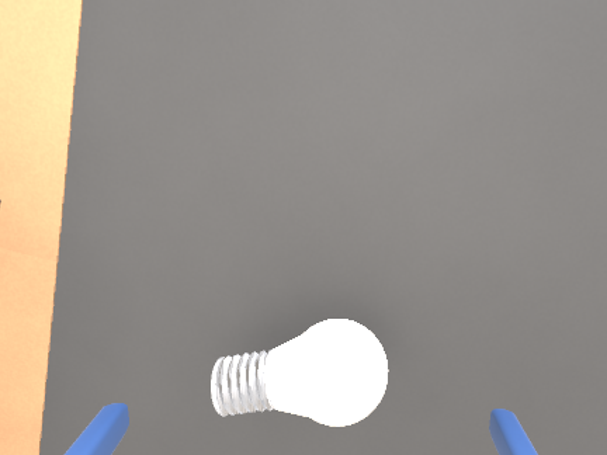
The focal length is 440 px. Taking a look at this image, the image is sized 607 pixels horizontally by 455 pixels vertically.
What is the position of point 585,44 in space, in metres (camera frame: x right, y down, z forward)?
(0.054, -0.035, 0.078)

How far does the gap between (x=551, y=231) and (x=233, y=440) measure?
0.090 m

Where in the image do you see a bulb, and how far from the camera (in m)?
(307, 375), 0.086 m

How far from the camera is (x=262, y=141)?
92mm

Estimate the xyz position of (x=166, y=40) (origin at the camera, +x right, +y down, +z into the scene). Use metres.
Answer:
(-0.027, -0.038, 0.089)

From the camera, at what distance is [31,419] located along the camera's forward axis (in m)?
0.121

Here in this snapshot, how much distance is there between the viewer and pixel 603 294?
0.299ft

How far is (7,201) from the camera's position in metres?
0.104

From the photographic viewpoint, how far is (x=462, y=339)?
99 mm

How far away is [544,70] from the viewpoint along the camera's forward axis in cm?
8.0

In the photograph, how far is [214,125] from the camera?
0.305ft

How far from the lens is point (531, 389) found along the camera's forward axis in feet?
0.328
